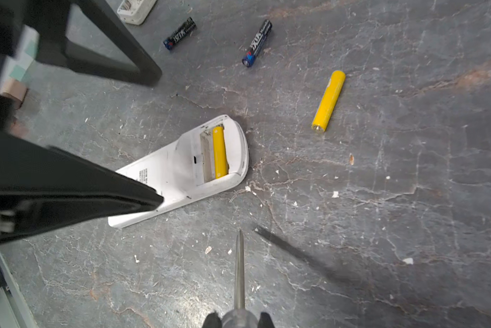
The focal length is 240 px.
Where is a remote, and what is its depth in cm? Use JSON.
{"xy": [185, 167], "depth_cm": 19.8}
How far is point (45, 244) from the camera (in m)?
0.281
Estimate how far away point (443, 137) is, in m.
0.143
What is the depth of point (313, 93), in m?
0.189
